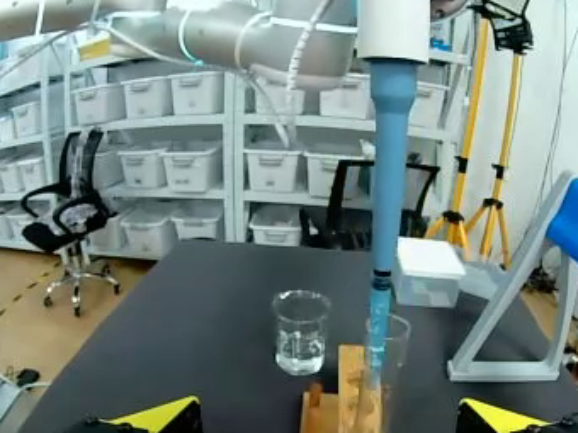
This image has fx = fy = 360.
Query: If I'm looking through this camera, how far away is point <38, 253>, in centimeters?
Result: 248.3 cm.
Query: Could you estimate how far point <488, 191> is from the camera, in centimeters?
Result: 213.6 cm.
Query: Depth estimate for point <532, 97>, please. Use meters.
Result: 1.914 m.
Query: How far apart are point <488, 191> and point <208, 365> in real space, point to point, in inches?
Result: 89.5 in.
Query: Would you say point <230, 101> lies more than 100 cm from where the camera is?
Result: Yes.
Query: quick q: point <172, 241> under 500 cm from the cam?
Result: Yes.
